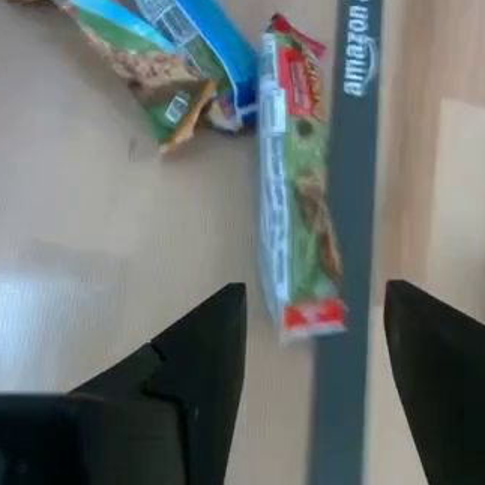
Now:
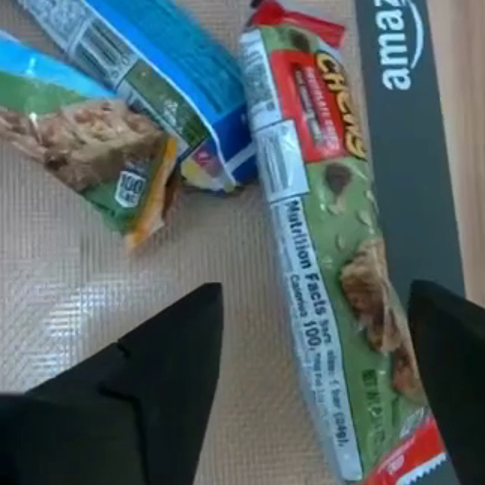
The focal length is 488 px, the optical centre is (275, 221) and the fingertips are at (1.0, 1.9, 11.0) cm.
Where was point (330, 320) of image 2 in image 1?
[285, 210]
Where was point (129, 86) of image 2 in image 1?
[187, 50]
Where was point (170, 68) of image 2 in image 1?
[216, 44]
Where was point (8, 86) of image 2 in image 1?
[115, 31]
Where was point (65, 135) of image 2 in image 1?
[144, 67]
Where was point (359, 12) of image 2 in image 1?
[337, 42]
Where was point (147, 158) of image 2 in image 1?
[193, 92]
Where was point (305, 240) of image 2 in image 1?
[279, 160]
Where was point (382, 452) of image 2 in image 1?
[302, 295]
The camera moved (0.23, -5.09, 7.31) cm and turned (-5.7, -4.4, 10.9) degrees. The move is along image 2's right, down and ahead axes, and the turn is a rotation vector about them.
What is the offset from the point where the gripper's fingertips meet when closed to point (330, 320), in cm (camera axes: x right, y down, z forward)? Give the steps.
Same point in image 1: (285, 210)
Lens distortion: small
Corrected for the turn = (285, 210) rotated by (5.7, 4.4, -10.9) degrees = (316, 156)
Shift in y = 156 - 320 = -164 px
Pixels from centre = 156 - 221 = -65 px
Depth = (focal length · move down - pixels from centre · move ahead) / shift = (488 · (-5.09) - (-65) · 7.31) / (-164) = (-2483.92 - (-475.15)) / (-164) = -2008.77 / (-164) = 12.2 cm
Right of the camera = (x - centre x) · depth / focal length = (330 - 275) · 12.2 / 488 = 1.4 cm
Down from the camera = (y - centre y) · depth / focal length = (320 - 221) · 12.2 / 488 = 2.5 cm
Offset = (right, down, depth) - fingertips = (1.4, 2.5, 12.2) - (1.0, 1.9, 11.0) = (0.4, 0.6, 1.2) cm
Is that point where the fingertips would close? maybe
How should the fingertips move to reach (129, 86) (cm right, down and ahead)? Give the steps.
Same point in image 1: (187, 50)
Lens distortion: small
Corrected for the turn = (187, 50) rotated by (5.7, 4.4, -10.9) degrees = (186, 13)
Shift in y = 13 - 86 = -73 px
Pixels from centre = 13 - 221 = -208 px
Depth = (focal length · move down - pixels from centre · move ahead) / shift = (488 · (-5.09) - (-208) · 7.31) / (-73) = (-2483.92 - (-1520.48)) / (-73) = -963.44 / (-73) = 13.2 cm
Right of the camera = (x - centre x) · depth / focal length = (129 - 275) · 13.2 / 488 = -3.9 cm
Down from the camera = (y - centre y) · depth / focal length = (86 - 221) · 13.2 / 488 = -3.7 cm
Offset = (right, down, depth) - fingertips = (-3.9, -3.7, 13.2) - (1.0, 1.9, 11.0) = (-4.9, -5.6, 2.2) cm
Is that point where the fingertips would close? no
